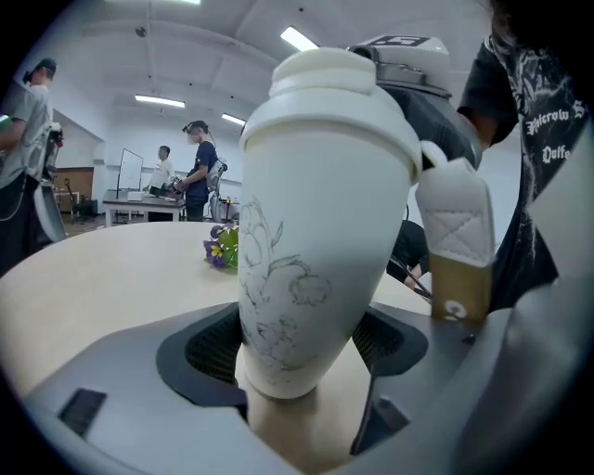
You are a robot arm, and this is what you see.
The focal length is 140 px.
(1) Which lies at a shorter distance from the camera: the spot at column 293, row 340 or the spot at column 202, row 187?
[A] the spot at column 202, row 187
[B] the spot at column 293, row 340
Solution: B
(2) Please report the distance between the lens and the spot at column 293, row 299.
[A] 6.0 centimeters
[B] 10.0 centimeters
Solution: A
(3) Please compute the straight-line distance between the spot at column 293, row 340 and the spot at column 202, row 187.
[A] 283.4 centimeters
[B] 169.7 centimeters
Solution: B
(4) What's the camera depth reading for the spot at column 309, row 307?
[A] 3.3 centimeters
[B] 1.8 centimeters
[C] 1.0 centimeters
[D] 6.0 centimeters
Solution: D
